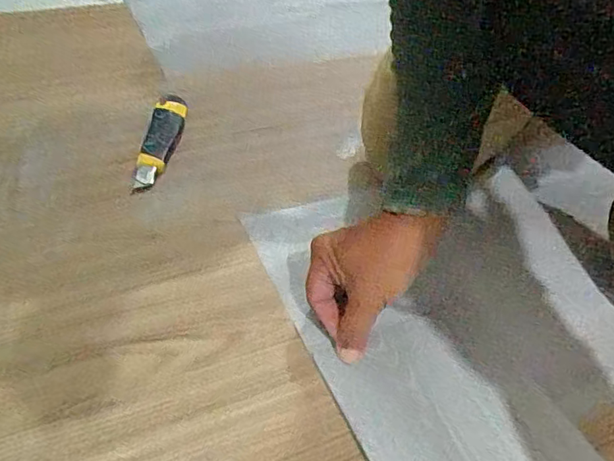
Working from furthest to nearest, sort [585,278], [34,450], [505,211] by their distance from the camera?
1. [505,211]
2. [585,278]
3. [34,450]

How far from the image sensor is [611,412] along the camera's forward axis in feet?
1.316

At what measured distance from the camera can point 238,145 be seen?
25.33 inches

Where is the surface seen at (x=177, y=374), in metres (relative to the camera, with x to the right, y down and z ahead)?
(-0.098, 0.109, 0.402)

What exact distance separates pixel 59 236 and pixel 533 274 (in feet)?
1.455

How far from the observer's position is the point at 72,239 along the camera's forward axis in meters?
0.486

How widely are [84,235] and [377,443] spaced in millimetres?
315

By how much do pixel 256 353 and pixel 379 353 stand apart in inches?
3.84

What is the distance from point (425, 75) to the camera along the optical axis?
39.8 cm

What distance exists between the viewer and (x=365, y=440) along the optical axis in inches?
14.54

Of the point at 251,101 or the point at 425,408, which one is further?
the point at 251,101

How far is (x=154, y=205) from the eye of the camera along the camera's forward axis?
20.93 inches

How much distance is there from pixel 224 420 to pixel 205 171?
0.998 feet

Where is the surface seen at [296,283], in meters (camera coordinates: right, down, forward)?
(-0.010, 0.047, 0.470)

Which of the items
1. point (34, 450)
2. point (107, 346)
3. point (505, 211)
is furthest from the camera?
point (505, 211)

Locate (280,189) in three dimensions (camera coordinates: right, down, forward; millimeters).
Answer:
(-29, -44, 572)

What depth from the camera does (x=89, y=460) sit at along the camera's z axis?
354 mm

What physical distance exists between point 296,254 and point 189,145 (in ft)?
0.707

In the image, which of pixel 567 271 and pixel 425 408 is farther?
pixel 567 271

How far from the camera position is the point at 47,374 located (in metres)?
0.390

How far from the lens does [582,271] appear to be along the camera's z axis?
0.511 metres

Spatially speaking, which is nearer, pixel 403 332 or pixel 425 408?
pixel 425 408

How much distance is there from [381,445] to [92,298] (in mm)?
261
